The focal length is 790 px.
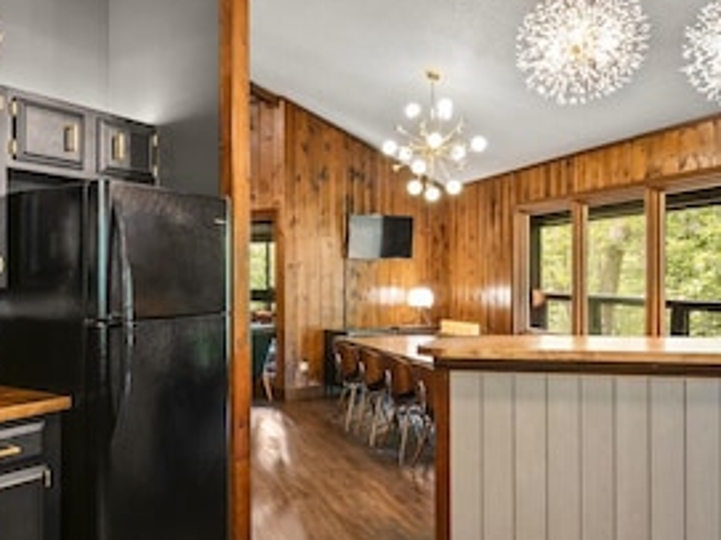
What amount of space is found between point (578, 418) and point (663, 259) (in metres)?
4.24

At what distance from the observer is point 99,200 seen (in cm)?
262

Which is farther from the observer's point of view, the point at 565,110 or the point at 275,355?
the point at 275,355

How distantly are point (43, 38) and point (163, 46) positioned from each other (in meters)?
0.54

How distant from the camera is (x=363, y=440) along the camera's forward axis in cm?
673

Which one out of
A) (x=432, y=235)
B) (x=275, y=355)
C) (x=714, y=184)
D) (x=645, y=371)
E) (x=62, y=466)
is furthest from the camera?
(x=432, y=235)

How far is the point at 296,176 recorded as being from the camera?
9195 millimetres

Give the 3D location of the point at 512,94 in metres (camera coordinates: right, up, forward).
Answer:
(1.19, 1.44, 6.98)

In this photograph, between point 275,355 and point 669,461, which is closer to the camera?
point 669,461

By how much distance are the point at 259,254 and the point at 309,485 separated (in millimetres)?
4869

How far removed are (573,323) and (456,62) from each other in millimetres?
3028

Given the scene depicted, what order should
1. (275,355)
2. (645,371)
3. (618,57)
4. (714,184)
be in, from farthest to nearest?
(275,355) → (714,184) → (618,57) → (645,371)

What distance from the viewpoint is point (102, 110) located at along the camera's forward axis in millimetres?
3473

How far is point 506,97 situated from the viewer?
707 cm

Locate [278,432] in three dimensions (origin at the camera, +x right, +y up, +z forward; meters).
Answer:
(-0.77, -1.46, 7.00)

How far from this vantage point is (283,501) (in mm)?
4705

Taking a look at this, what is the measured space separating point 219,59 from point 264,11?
3454 mm

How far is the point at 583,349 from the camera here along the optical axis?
3.20 m

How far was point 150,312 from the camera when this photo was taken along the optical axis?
9.23 feet

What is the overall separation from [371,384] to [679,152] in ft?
9.81

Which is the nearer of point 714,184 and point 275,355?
point 714,184

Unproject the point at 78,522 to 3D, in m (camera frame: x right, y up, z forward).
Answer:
(-0.99, -0.89, 2.61)

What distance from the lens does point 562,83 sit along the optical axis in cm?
417
